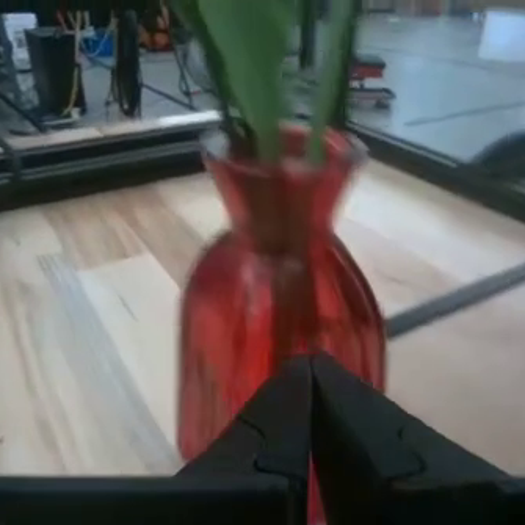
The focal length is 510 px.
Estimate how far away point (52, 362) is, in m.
0.214
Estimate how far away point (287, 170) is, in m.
0.103
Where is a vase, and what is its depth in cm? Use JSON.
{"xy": [279, 304], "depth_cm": 11.6}
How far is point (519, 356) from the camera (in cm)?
21.8
